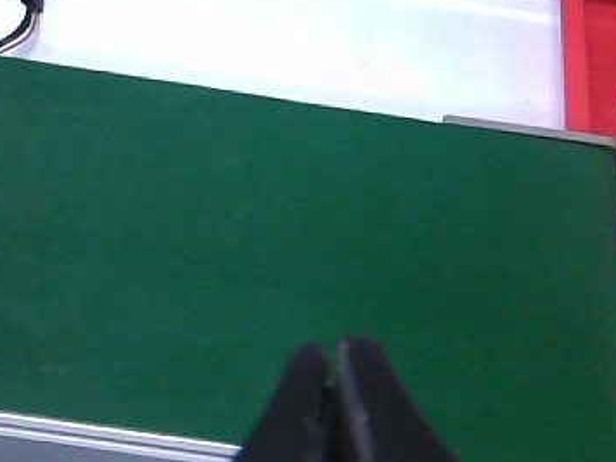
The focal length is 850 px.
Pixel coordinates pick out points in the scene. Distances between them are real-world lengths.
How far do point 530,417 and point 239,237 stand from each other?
122mm

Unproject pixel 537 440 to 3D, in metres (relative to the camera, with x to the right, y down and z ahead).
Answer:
(0.077, 0.070, 0.290)

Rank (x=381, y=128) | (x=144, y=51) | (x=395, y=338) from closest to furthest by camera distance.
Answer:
(x=395, y=338)
(x=381, y=128)
(x=144, y=51)

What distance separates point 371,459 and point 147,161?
26.8 cm

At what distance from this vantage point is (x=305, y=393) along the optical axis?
97 millimetres

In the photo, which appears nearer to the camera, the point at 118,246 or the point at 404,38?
the point at 118,246

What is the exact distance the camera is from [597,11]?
19.77 inches

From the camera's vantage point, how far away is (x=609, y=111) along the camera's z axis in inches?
18.12

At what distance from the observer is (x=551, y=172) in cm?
35.0

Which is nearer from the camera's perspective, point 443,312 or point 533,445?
point 533,445

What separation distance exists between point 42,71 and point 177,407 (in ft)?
0.517

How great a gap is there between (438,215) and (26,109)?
0.171m

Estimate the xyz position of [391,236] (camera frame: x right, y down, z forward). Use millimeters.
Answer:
(32, 2, 329)

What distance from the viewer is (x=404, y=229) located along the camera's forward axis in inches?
13.03

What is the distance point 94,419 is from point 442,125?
0.592 ft

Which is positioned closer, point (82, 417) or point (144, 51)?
point (82, 417)

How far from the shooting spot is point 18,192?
1.070 ft

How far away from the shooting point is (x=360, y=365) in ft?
0.343

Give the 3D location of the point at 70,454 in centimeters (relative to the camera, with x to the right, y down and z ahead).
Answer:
(-8.0, 7.5, 29.8)

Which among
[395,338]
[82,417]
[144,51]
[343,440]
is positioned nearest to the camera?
[343,440]

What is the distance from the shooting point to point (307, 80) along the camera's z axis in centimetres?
45.8

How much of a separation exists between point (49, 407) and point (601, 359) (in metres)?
0.190

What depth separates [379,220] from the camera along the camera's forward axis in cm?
33.2
